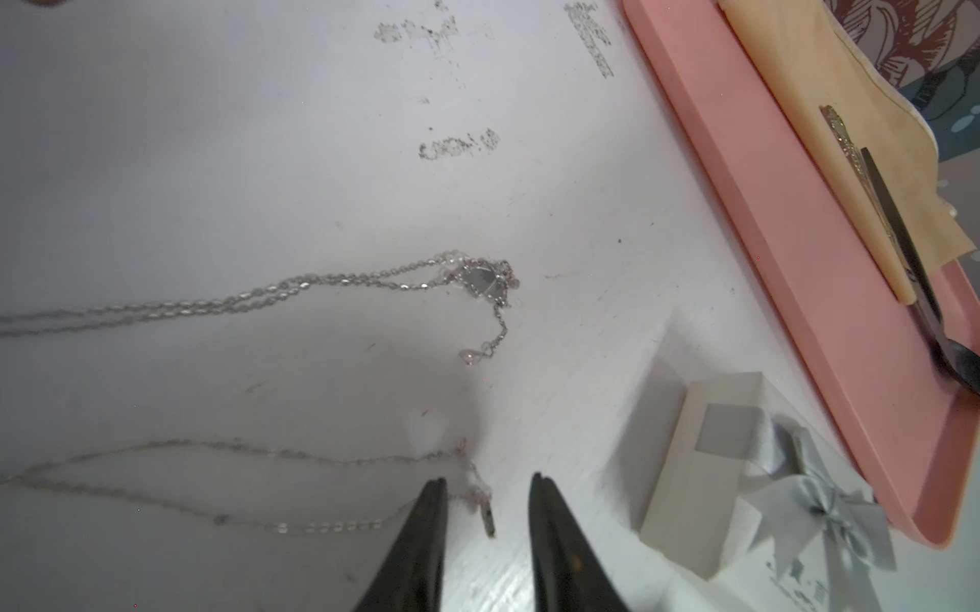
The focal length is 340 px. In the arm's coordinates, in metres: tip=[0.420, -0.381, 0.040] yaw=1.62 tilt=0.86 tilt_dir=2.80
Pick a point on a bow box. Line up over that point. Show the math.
Bow box: pixel (760, 504)
Going straight down, the gripper lands at: (460, 480)
Gap right in the picture ≈ 0.094 m
Gap up in the picture ≈ -0.009 m
Picture right, in the arm's axes = (cos(yaw), sin(yaw)) = (cos(1.62), sin(1.62)) = (-0.049, 0.999)
Picture up, in the arm's axes = (-sin(yaw), cos(yaw)) = (-0.999, -0.049)
Move = gap right × picture right + gap up × picture up = 0.094 × (-0.049, 0.999) + (-0.009) × (-0.999, -0.049) = (0.004, 0.094) m
New position = tip + move = (0.420, -0.381) + (0.004, 0.094) = (0.424, -0.287) m
Distance to move = √(0.004² + 0.094²) = 0.094 m
Already lined up (within 0.02 m)? 0.094 ≥ 0.02, so no
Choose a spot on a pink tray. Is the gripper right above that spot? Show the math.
Pink tray: pixel (804, 256)
Going straight down, the gripper lands at: (460, 480)
Gap right in the picture ≈ 0.235 m
Gap up in the picture ≈ 0.113 m
Picture right, in the arm's axes = (cos(yaw), sin(yaw)) = (cos(1.62), sin(1.62)) = (-0.049, 0.999)
Picture up, in the arm's axes = (-sin(yaw), cos(yaw)) = (-0.999, -0.049)
Move = gap right × picture right + gap up × picture up = 0.235 × (-0.049, 0.999) + 0.113 × (-0.999, -0.049) = (-0.124, 0.229) m
New position = tip + move = (0.420, -0.381) + (-0.124, 0.229) = (0.296, -0.152) m
Distance to move = √((-0.124)² + 0.229²) = 0.260 m
Lined up (within 0.02 m)? 0.260 ≥ 0.02, so no
